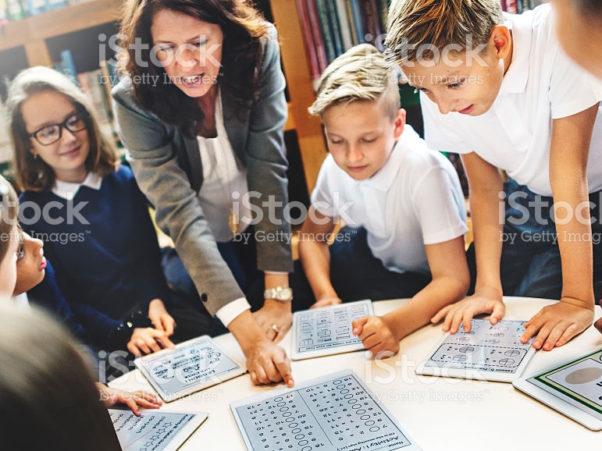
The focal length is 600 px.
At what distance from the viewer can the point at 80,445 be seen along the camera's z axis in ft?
1.56

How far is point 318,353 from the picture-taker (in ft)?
3.99

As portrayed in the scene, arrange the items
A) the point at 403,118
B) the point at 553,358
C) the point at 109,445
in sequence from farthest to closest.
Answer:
1. the point at 403,118
2. the point at 553,358
3. the point at 109,445

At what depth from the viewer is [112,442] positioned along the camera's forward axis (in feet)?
1.67

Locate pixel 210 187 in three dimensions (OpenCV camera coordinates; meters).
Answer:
(-0.26, -0.11, 1.72)

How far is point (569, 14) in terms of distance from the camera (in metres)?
0.87

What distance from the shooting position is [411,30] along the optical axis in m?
1.21

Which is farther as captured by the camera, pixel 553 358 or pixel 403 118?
pixel 403 118

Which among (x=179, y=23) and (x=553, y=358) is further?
(x=179, y=23)

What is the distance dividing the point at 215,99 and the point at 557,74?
813mm

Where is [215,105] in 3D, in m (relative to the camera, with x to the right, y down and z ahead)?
(-0.22, -0.31, 1.58)

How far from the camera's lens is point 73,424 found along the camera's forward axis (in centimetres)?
47

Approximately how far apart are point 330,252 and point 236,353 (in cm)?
60

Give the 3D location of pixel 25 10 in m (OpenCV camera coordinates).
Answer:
(-0.99, -0.77, 2.18)

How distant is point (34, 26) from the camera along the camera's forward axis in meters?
2.17

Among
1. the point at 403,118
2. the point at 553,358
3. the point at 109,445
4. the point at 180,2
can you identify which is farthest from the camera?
the point at 403,118

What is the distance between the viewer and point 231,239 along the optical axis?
1.84m

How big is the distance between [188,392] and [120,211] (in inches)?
33.8

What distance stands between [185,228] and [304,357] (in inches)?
19.7

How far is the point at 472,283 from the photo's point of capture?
141 centimetres

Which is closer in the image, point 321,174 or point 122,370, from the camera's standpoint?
point 122,370

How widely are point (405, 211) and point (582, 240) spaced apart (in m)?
0.47

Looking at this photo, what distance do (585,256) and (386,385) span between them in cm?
53
